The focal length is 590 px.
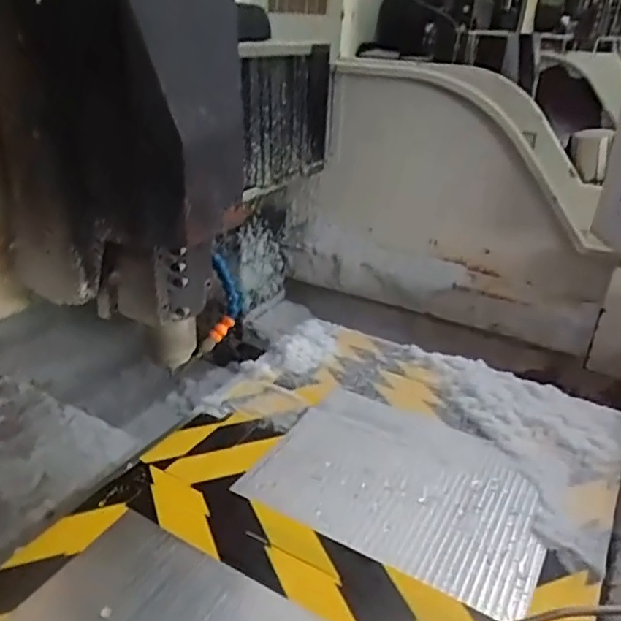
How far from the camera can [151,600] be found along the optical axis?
524 mm

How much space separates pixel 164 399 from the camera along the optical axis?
1.106 metres

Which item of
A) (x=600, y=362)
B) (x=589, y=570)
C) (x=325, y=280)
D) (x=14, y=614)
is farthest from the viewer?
(x=325, y=280)

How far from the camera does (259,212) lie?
1.096 m

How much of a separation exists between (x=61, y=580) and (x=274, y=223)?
2.482 ft

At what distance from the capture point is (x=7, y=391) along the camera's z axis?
2.858 ft

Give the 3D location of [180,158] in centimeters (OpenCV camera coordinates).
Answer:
(-11.5, -13.4, 51.3)

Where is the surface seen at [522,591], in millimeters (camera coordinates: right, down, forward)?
(198, 263, 556)

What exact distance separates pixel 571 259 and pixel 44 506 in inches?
34.38

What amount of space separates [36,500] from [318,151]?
78.3 cm

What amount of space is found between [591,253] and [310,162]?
517mm

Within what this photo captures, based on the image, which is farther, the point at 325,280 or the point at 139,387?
the point at 325,280

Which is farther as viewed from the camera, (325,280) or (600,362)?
(325,280)

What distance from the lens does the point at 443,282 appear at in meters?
1.120

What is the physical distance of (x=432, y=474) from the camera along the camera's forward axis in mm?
688

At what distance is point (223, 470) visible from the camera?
26.65 inches

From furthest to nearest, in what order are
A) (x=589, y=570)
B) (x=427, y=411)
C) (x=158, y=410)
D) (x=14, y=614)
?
(x=158, y=410)
(x=427, y=411)
(x=589, y=570)
(x=14, y=614)

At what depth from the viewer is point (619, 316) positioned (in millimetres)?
938

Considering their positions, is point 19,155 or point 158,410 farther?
point 158,410

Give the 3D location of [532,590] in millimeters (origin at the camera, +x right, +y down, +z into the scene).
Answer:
(209, 263, 558)

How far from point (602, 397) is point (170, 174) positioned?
0.914 meters

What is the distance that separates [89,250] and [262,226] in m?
0.573

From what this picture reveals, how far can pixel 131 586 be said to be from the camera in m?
0.535
